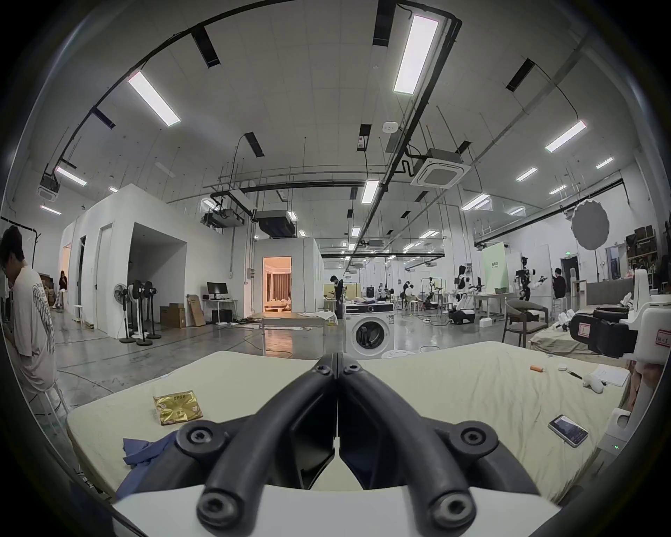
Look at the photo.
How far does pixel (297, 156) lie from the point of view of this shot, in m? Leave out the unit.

5.759

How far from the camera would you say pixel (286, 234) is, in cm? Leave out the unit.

723.9

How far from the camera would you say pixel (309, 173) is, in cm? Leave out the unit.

634.0

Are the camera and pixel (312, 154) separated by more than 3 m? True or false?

true

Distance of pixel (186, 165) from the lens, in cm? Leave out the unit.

513.9

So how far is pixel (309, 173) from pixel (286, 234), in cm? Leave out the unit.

241.4

